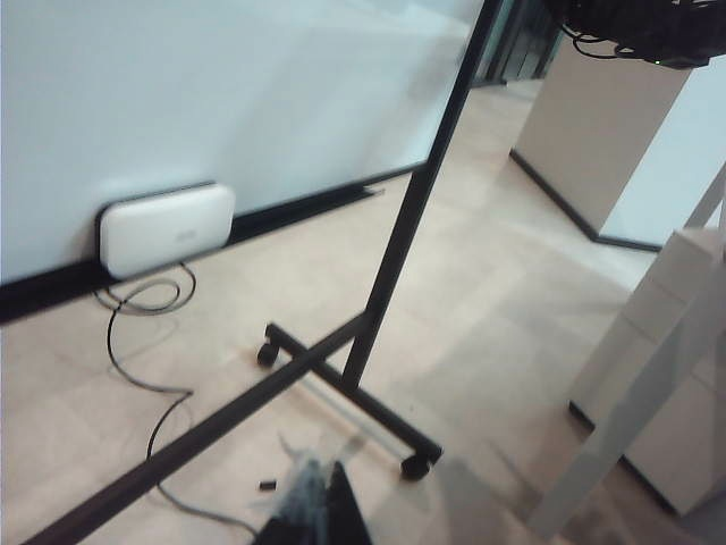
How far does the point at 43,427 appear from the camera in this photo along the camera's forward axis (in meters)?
1.03

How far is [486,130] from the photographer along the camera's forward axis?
381.0 cm

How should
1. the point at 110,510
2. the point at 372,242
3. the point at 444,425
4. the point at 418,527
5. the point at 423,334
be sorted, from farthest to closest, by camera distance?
the point at 372,242
the point at 423,334
the point at 444,425
the point at 418,527
the point at 110,510

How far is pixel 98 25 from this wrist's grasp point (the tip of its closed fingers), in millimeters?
360

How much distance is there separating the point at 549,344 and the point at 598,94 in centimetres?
156.5

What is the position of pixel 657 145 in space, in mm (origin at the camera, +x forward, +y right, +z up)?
(2341, 1286, 579)

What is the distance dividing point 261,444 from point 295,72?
0.86 m

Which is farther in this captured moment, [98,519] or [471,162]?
[471,162]

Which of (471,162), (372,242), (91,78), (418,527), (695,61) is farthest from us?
(471,162)

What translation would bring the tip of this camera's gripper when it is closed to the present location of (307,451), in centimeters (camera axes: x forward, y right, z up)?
(105.6, -13.5, -35.8)

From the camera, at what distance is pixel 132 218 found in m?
0.41

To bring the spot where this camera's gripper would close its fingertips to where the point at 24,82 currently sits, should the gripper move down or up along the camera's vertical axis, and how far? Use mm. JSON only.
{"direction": "up", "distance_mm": 157}

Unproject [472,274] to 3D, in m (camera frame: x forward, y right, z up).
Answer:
(2.004, 0.389, -0.001)

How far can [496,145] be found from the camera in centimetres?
354.7

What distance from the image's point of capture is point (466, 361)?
1.55 meters

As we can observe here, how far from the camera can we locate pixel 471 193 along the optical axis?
106.37 inches

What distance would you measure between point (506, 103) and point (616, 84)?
2.25 m

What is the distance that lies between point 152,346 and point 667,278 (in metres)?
1.25

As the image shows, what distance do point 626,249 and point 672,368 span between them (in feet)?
6.42

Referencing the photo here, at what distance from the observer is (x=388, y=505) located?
1.09 metres

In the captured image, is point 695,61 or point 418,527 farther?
point 418,527

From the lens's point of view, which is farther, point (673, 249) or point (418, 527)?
point (673, 249)

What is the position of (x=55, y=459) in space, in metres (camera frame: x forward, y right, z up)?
(0.988, -0.607, -0.354)

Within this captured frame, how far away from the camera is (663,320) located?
121.6 cm

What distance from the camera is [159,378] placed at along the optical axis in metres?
1.21

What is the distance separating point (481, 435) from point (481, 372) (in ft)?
0.80

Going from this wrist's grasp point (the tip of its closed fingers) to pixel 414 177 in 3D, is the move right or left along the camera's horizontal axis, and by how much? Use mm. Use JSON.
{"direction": "right", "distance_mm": 85}
